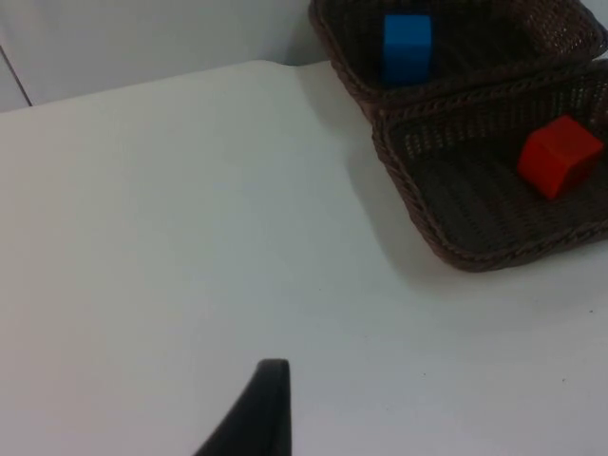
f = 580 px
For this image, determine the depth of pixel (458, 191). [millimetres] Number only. 567
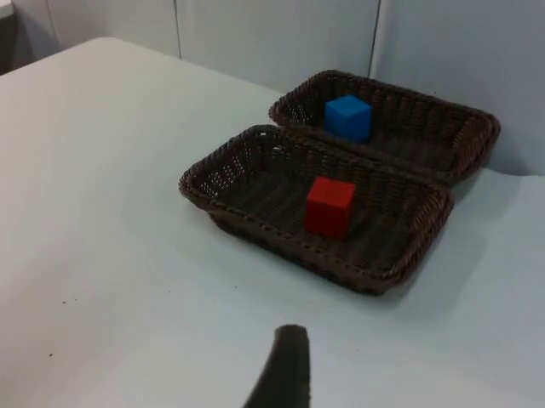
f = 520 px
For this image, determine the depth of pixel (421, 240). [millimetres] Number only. 538
